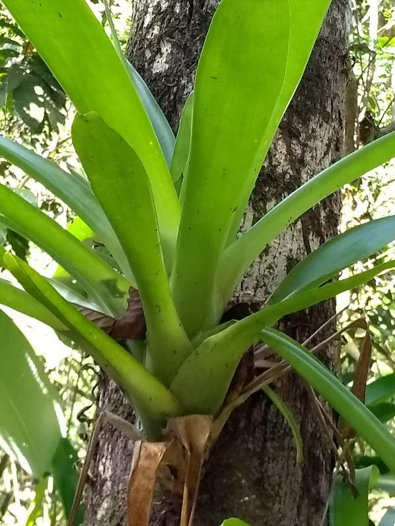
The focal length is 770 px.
Query: I'd like the distance from the camera to the green leaf at (134, 232). Give it in mm.
Result: 811
